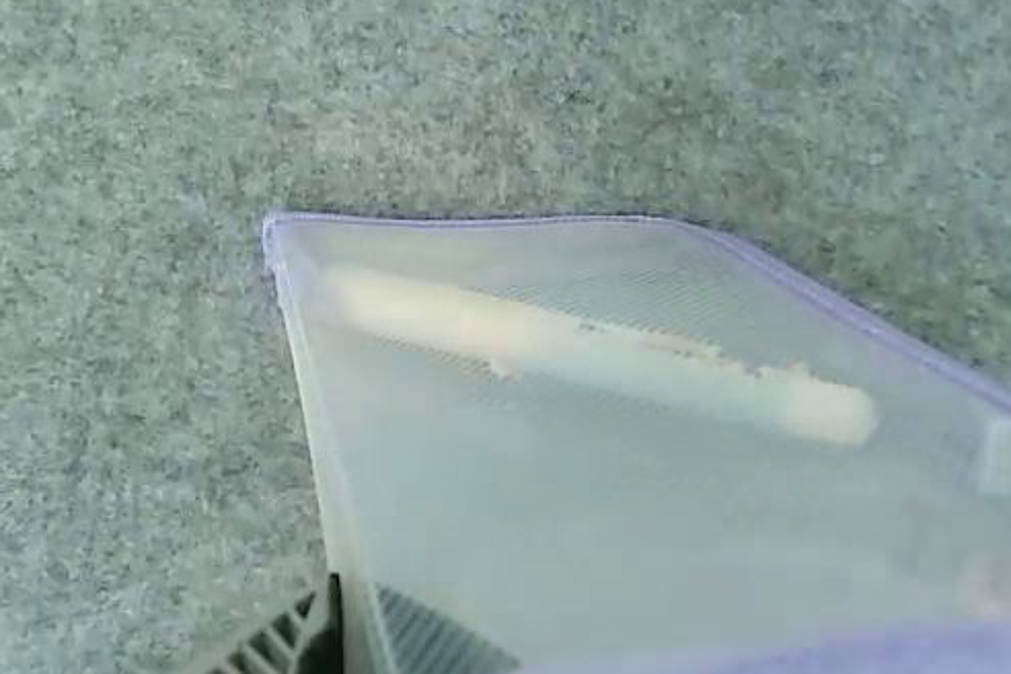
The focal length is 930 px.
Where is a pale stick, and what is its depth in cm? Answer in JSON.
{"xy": [590, 352], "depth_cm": 24.0}
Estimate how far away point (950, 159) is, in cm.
28.8
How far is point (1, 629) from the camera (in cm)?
25.4
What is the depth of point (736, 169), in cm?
28.1
